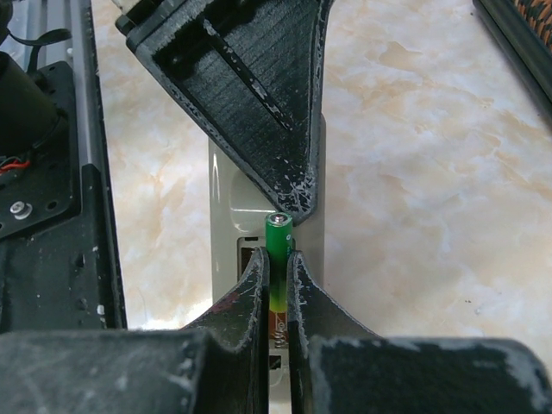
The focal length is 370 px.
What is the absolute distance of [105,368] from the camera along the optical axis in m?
0.033

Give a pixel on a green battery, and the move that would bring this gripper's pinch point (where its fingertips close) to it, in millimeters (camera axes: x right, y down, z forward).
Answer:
(279, 235), offset (-2, -11, -15)

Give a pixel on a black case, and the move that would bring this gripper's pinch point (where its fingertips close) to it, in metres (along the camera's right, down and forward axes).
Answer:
[542, 82], offset (0.162, -0.099, 0.072)

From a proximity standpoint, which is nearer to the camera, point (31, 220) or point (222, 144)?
point (222, 144)

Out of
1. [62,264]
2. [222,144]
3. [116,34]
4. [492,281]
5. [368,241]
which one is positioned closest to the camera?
[222,144]

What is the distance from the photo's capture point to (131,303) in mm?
225

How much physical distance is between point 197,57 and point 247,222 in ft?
0.207

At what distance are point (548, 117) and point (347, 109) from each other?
13.0 centimetres

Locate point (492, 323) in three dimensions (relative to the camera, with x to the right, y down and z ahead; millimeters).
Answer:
(105, 57, 174)

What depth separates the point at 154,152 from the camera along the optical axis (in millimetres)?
292

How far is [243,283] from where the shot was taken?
11.0 cm

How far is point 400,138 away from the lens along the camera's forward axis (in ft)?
0.810

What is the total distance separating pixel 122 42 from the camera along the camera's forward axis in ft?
1.293

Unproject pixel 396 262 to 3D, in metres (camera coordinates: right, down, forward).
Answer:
(0.066, 0.030, 0.201)

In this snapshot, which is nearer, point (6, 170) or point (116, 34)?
point (6, 170)

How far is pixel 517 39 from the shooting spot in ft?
0.789

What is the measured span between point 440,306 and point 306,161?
0.353 ft

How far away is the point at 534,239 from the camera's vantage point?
191 mm

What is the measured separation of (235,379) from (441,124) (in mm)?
244
